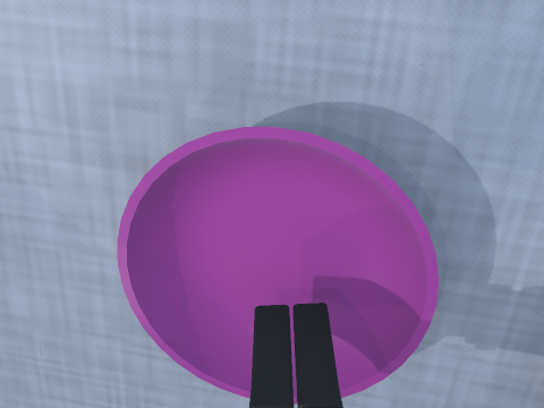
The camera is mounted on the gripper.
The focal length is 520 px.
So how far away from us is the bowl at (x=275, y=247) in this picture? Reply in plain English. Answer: Approximately 16.5 cm.
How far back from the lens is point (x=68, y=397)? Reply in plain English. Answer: 21.9 cm or so.
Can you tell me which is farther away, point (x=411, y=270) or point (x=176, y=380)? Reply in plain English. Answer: Point (x=176, y=380) sits farther back.
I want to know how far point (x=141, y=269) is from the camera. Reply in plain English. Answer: Point (x=141, y=269) sits about 16.2 cm away.
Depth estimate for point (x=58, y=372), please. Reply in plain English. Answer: 21.4 cm from the camera.
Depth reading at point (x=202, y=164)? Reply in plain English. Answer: 14.8 cm or so.
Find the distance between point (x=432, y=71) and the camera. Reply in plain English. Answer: I'd estimate 13.7 cm.
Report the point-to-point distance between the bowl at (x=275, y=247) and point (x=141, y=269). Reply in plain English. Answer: Around 4.3 cm, point to point.
